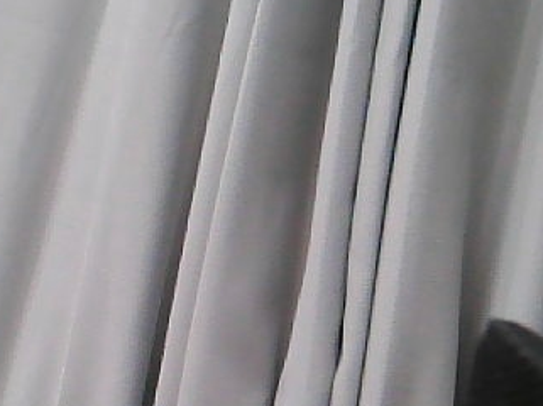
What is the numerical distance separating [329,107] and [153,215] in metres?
0.199

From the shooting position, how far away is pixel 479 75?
625 millimetres

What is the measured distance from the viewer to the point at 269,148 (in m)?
0.695

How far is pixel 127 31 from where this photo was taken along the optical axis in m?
0.770

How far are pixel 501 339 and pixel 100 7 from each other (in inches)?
31.03

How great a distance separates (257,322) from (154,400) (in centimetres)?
12.6

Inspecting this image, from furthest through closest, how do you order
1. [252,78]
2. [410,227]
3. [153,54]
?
[153,54] > [252,78] > [410,227]

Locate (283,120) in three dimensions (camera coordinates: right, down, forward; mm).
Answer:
(10, -69, 696)

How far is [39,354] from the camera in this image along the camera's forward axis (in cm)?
83.3

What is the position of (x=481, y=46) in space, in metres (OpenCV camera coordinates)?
(0.154, -0.116, 0.623)

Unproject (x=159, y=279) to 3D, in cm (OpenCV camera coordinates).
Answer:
(-10.3, 7.1, 76.0)

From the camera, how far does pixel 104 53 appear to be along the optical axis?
0.828 metres

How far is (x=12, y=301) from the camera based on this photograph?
85.6 centimetres

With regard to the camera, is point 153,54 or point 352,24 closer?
point 352,24

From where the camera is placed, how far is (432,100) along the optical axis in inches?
24.08

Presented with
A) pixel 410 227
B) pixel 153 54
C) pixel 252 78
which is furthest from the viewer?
pixel 153 54

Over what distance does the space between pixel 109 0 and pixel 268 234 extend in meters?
0.317

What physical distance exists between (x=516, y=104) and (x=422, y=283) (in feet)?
0.495

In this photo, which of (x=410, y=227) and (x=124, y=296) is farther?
(x=124, y=296)

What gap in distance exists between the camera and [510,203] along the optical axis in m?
0.632

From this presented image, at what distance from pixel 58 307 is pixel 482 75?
1.533ft

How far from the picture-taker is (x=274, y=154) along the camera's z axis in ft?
2.290

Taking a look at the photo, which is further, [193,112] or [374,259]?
[193,112]
